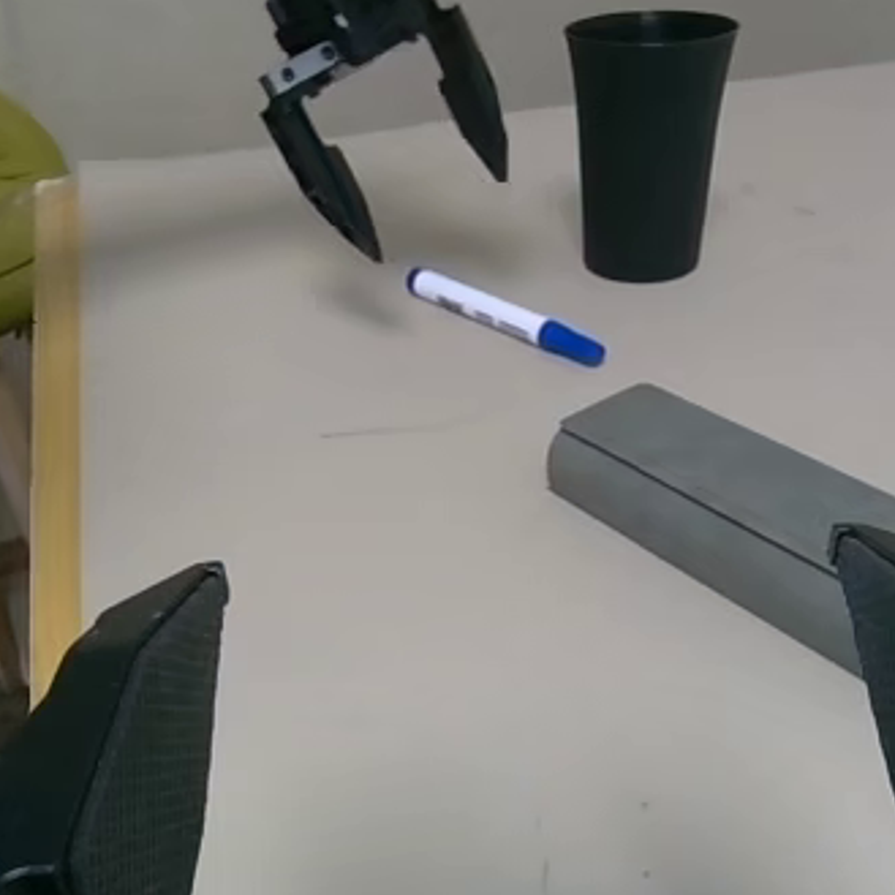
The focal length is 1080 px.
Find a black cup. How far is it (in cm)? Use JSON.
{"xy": [654, 142], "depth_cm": 51.6}
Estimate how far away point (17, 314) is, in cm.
86.8
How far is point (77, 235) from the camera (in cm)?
66.5
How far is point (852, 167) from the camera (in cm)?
69.3
